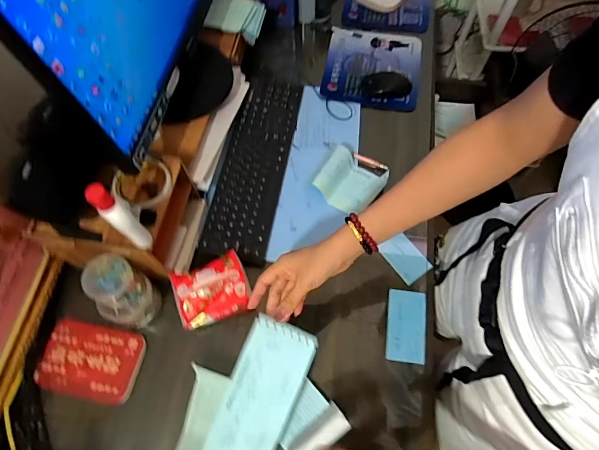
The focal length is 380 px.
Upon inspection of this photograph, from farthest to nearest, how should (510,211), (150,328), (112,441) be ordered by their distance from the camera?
(150,328) → (112,441) → (510,211)

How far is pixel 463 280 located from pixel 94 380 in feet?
1.95

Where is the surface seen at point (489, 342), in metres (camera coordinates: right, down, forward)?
(0.225, 0.139, 0.446)

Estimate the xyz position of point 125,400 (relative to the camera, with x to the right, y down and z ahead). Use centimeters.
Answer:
(-27.4, 27.7, 59.6)

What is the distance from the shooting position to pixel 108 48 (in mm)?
490

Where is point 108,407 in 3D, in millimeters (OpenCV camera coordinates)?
(-300, 286, 593)

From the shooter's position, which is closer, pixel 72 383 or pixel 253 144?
pixel 72 383

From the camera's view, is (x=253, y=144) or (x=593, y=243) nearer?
(x=593, y=243)

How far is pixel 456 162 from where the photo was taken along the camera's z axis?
43.1 centimetres

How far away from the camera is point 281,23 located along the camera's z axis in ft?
3.24

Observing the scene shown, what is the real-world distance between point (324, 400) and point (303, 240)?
10.87 inches

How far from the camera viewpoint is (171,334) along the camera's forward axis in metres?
0.67

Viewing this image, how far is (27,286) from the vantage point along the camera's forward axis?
0.63m

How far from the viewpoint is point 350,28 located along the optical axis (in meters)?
0.97

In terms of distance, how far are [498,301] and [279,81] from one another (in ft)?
2.96

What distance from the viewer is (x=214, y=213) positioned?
0.71 meters

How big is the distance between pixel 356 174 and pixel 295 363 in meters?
0.40

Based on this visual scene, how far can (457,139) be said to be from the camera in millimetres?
432

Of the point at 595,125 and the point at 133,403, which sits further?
the point at 133,403

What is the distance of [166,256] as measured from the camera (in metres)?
0.66

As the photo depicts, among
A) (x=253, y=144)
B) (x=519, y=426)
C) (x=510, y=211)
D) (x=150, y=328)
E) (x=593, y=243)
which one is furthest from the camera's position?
(x=253, y=144)

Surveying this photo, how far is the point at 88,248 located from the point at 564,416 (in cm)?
63.4

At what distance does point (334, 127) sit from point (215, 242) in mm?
359
